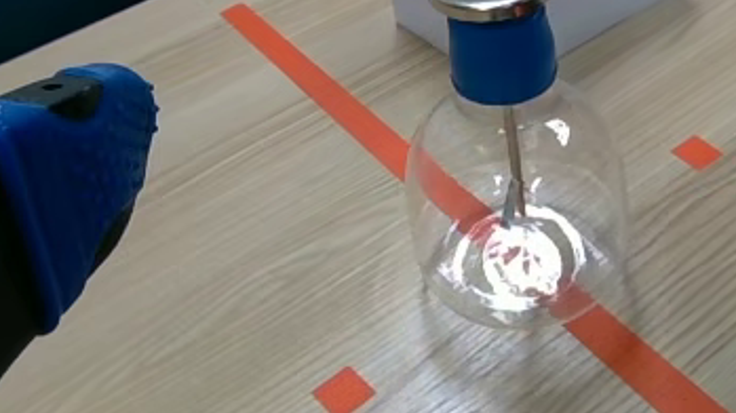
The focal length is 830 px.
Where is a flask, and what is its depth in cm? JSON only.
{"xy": [517, 213], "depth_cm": 31.6}
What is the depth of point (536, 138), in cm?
31.0
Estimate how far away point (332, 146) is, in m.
0.471
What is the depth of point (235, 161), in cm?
47.3
